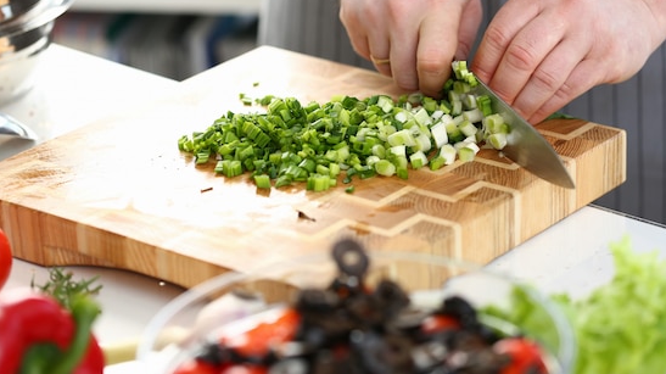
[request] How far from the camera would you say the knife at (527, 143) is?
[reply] 3.9 ft
